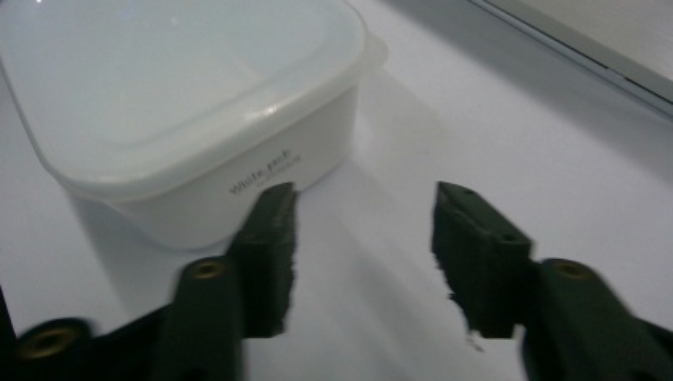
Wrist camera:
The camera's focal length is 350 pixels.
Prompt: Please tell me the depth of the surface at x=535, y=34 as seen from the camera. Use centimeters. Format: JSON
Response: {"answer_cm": 21.1}

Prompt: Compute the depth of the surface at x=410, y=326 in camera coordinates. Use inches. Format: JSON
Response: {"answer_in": 5.3}

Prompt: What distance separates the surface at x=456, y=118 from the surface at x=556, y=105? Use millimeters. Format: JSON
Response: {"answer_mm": 57}

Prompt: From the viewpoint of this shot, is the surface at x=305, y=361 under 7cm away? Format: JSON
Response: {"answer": false}

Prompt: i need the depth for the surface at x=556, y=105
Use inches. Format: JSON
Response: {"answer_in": 7.4}

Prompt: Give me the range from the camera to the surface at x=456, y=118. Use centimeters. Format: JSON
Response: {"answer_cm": 18.5}

